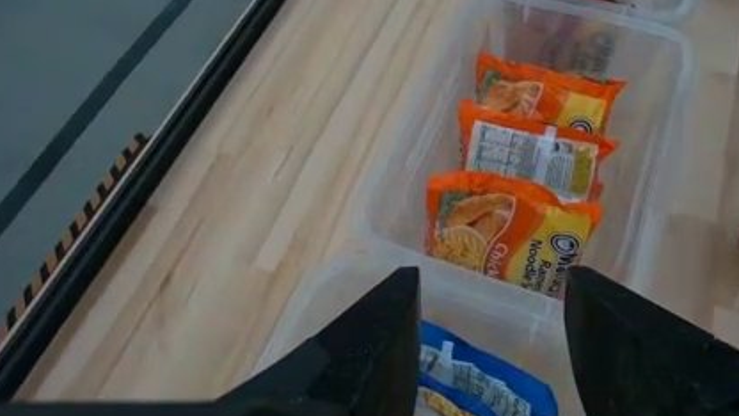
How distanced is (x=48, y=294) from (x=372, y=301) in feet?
1.747

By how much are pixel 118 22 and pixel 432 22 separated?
5.947 feet

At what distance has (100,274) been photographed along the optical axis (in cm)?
56.2

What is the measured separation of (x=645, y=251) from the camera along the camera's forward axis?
0.333 m

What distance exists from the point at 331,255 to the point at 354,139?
13.1 cm

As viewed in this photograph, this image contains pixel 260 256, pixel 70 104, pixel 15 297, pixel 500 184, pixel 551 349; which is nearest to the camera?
pixel 551 349

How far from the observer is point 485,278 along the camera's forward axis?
1.158ft

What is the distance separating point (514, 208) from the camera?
0.397 m

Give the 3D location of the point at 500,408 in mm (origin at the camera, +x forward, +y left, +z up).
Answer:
(342, -80, -121)

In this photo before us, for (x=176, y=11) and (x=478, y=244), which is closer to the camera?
(x=478, y=244)

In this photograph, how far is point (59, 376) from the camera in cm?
51.7

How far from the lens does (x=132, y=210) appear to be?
585mm

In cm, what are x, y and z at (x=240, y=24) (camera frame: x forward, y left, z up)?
(68.9, 14.7, 21.4)

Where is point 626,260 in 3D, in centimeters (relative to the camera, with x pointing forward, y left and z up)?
(36.5, -17.1, -3.5)

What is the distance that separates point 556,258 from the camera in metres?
0.395

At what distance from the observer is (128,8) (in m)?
2.178

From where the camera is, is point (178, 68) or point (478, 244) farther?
point (178, 68)

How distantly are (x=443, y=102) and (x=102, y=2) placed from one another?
2.142 m

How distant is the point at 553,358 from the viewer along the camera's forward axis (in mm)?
328

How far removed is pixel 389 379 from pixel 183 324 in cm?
47.9

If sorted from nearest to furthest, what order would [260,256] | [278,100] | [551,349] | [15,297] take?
[551,349], [260,256], [278,100], [15,297]

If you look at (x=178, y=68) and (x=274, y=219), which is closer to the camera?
(x=274, y=219)

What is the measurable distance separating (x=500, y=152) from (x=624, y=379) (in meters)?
0.375
